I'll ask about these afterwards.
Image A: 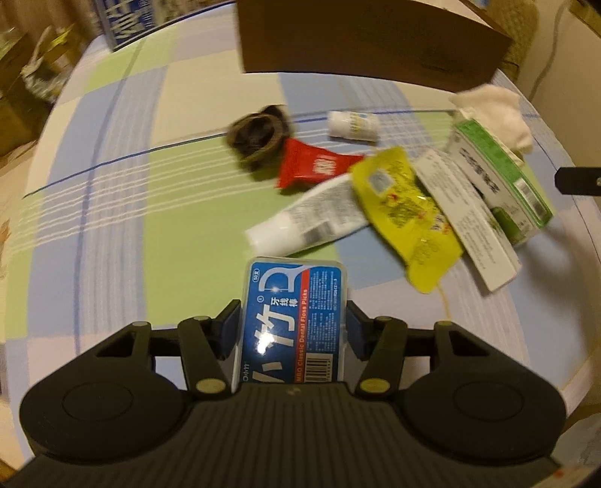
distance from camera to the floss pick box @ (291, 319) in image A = 0.134m
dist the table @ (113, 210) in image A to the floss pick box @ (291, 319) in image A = 0.197m
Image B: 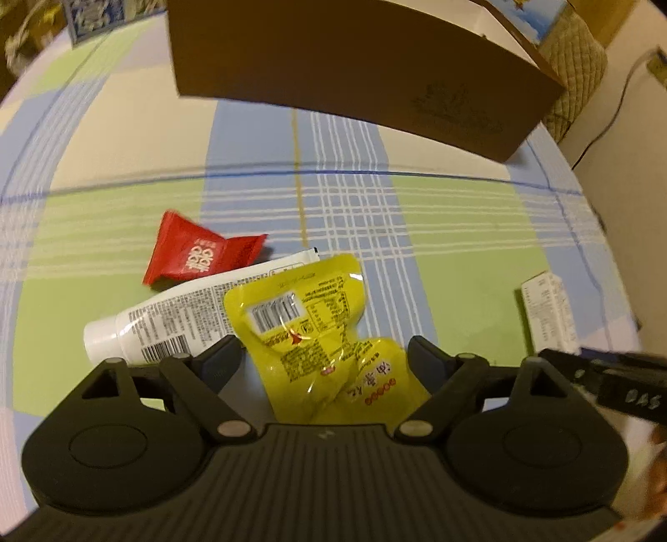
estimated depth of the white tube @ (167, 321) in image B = 0.140m
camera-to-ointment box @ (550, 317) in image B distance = 0.178m
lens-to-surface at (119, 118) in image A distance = 0.268m
